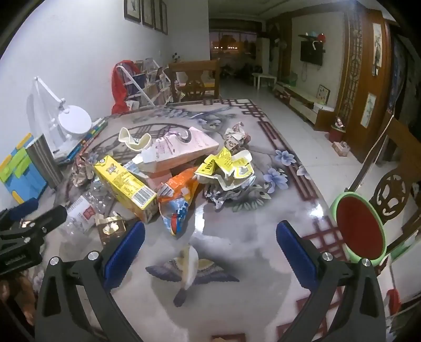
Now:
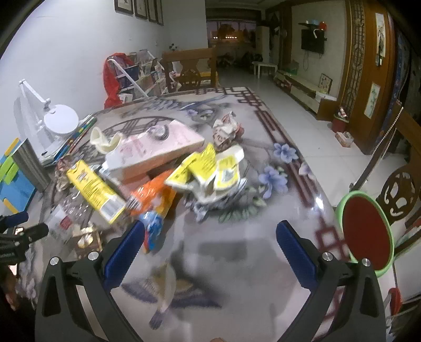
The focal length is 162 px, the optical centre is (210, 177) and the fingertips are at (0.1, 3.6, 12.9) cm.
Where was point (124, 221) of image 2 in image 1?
[150, 210]
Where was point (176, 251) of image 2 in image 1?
[198, 235]
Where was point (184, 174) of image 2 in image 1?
[208, 168]
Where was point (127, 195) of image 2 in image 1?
[153, 187]
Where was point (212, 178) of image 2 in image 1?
[232, 171]
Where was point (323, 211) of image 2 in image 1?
[319, 205]
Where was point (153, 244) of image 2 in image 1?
[180, 228]
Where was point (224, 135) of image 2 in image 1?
[235, 141]
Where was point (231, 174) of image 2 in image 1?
[246, 169]
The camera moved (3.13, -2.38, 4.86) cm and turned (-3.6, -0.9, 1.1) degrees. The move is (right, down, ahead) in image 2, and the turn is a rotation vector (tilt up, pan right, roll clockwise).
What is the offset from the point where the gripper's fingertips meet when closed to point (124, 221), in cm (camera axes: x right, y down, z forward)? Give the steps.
In image 1: (150, 210)
Lens distortion: too large to triangulate
Estimated depth: about 20.1 cm
Right of the camera: about -12.3 cm
Down from the camera: about 6.3 cm
From the fingertips = (right, down, depth) - fingertips = (-12.3, 6.3, 20.1) - (0.1, 3.6, 12.9) = (-12.4, 2.7, 7.2) cm
Would the fingertips close on that exact spot? no
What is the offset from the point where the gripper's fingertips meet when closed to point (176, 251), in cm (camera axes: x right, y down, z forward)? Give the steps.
In image 1: (198, 235)
Lens distortion: too large to triangulate
Estimated depth: about 19.7 cm
Right of the camera: about -4.5 cm
Down from the camera: about 9.9 cm
From the fingertips = (right, down, depth) - fingertips = (-4.5, 9.9, 19.7) - (0.1, 3.6, 12.9) = (-4.6, 6.3, 6.8) cm
Would the fingertips close on that exact spot? no
